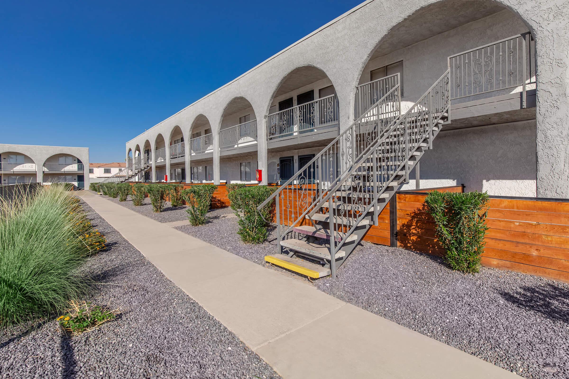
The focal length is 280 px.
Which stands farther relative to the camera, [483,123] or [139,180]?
[139,180]

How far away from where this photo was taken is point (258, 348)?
268cm

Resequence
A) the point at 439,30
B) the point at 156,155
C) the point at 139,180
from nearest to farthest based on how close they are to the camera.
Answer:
the point at 439,30 < the point at 156,155 < the point at 139,180

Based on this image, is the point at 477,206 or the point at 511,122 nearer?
the point at 477,206

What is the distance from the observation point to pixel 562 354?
2508mm

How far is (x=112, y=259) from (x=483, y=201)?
7.03 meters

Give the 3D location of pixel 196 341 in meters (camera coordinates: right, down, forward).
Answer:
(-0.90, 1.57, 2.83)

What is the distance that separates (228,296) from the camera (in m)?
3.89

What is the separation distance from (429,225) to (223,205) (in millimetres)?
9987

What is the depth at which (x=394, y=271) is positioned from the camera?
4531 millimetres

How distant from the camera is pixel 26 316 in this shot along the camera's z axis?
3.15 meters

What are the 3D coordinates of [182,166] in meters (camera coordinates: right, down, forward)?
(-9.81, -2.24, 26.38)

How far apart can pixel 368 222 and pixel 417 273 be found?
1161 mm

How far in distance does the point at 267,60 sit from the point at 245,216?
8.32 meters

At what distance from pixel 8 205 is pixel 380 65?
36.6 feet

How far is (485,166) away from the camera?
8.00 m

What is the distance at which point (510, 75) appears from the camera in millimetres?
7312

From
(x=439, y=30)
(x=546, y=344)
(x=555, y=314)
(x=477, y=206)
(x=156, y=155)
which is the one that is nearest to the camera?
(x=546, y=344)

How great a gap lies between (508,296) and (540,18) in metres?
5.32

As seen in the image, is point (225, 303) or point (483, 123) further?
point (483, 123)

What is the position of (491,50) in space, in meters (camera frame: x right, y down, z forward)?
(5.74, -3.86, 7.62)

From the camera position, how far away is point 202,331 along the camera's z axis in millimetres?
3018

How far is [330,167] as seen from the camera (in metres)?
11.2
